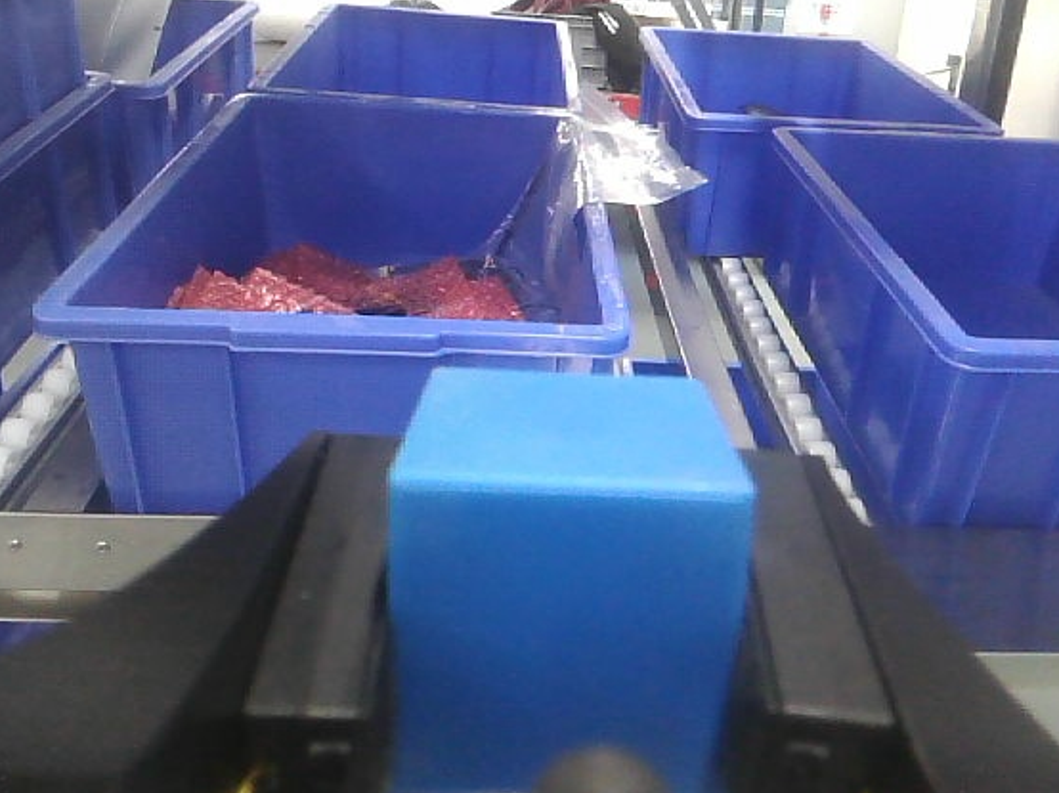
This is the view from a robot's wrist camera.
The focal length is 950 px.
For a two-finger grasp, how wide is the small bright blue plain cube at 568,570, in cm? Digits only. 3.3
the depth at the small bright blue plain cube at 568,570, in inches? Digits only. 3.5
